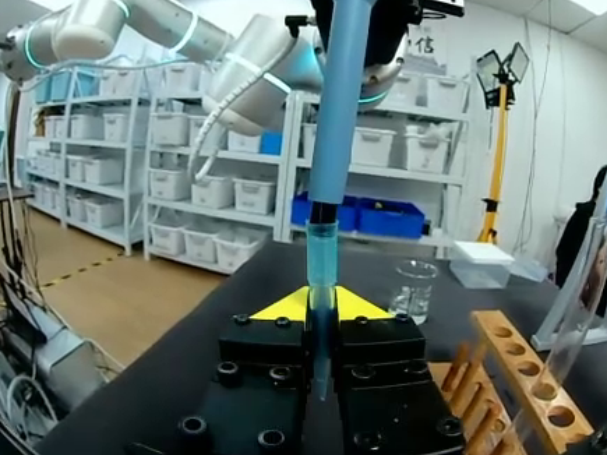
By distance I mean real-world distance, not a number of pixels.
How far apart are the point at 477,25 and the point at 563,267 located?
85.32 inches

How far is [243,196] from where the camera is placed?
203.4cm

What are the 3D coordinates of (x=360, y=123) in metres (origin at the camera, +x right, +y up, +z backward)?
(0.437, 0.793, -2.131)

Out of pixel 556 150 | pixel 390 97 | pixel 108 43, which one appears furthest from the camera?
pixel 556 150

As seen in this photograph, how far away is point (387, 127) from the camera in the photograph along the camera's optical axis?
2.090m

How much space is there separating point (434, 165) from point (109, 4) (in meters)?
1.833

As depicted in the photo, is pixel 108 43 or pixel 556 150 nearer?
pixel 108 43

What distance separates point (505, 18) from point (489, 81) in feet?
3.451

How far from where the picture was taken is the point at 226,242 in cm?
203.9

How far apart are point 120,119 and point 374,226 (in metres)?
2.215

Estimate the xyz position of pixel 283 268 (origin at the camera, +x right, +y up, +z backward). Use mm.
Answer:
(-39, -82, -580)

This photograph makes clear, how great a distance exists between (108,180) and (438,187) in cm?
304.6

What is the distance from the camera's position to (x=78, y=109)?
8.114ft

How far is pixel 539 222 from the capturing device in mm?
2048

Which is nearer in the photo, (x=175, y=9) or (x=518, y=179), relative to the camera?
(x=175, y=9)

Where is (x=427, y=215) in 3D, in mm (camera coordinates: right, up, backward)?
(1016, 77, -2275)

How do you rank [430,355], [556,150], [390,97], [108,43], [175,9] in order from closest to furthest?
1. [430,355]
2. [108,43]
3. [175,9]
4. [390,97]
5. [556,150]

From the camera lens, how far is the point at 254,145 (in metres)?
1.958

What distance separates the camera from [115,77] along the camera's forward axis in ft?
6.695

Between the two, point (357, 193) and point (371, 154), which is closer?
point (371, 154)

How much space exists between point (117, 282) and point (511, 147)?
3272 millimetres

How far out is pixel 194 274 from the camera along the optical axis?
2.181 metres

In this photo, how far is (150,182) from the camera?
6.911 ft
